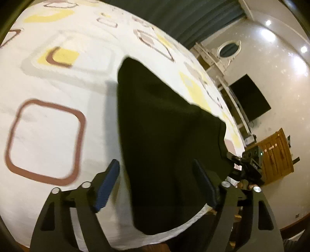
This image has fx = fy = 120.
> How much distance separates the camera from the wall TV at (249,101)?
Roughly 1587 mm.
> What depth does the camera see the black pants at (166,132) at?
I'd estimate 169 mm.
> Let me know the depth of the spot at (96,123).
Around 145 mm.
